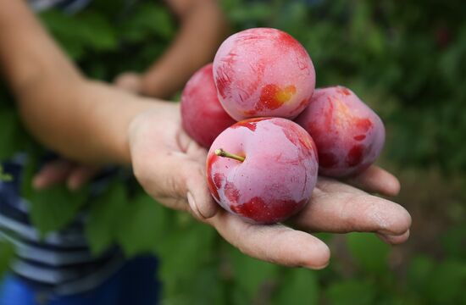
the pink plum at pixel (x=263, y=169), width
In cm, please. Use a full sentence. The estimated width of the pink plum at pixel (x=263, y=169) is 5.6 centimeters.
